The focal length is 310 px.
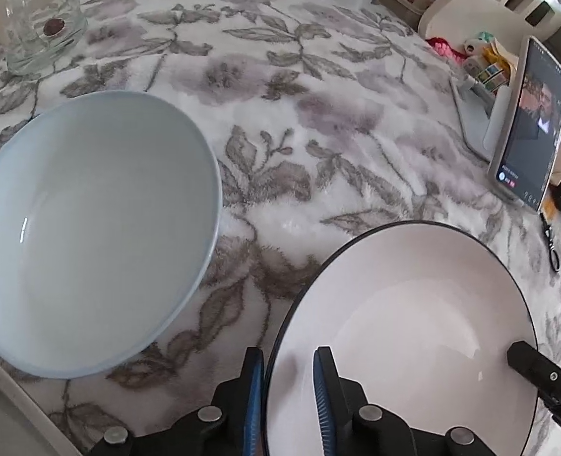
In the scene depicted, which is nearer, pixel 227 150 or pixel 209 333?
pixel 209 333

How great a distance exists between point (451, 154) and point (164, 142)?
0.691 ft

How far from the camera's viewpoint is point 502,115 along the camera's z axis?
19.2cm

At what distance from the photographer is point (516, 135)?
19.1 centimetres

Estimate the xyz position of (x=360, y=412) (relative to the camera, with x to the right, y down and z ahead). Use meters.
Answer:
(0.022, 0.048, 0.068)

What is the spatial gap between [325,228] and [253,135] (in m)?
0.07

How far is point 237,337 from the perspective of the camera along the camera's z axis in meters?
0.13

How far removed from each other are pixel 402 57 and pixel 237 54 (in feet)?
0.55

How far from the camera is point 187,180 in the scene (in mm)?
112

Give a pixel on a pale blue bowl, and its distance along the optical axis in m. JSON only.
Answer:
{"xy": [88, 235], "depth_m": 0.117}

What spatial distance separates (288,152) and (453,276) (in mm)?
120

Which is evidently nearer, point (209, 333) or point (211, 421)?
point (211, 421)

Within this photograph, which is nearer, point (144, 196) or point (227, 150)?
point (144, 196)

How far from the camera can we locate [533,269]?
200 mm

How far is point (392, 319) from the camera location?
0.485 ft

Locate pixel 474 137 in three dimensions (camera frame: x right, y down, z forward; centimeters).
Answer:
(17.6, -9.1, 23.2)

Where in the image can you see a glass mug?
(33, 12)

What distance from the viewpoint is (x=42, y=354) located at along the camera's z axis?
7.4 centimetres

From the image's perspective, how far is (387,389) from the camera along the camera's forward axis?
138 mm
